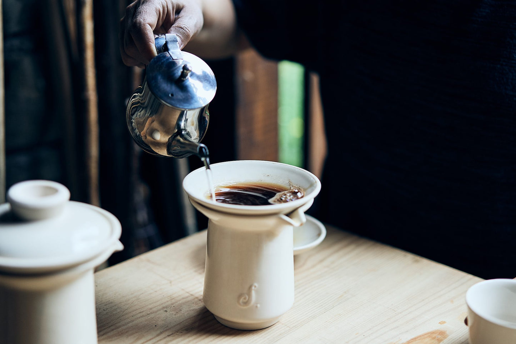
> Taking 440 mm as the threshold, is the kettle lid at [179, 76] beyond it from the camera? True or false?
true
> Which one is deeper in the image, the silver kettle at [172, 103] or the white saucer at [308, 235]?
the white saucer
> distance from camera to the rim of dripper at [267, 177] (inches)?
27.0 in
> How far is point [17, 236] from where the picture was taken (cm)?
53.4 cm
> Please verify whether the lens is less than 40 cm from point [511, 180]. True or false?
false
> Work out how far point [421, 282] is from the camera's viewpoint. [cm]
74.6 cm
